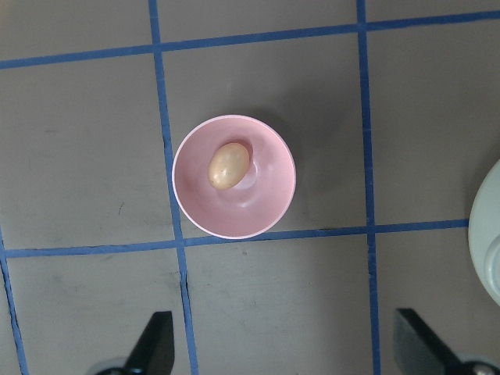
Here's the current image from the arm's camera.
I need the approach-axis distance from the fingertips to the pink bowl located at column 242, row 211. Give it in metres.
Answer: 0.274 metres
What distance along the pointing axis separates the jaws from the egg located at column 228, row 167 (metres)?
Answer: 0.257 metres
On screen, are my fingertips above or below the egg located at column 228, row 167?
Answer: below
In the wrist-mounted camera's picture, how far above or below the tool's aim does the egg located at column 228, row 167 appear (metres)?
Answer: up by 0.055 metres
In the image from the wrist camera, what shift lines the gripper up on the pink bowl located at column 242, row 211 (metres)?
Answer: left by 0.024 metres / up by 0.001 metres
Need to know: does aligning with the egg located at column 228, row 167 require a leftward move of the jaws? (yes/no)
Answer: yes
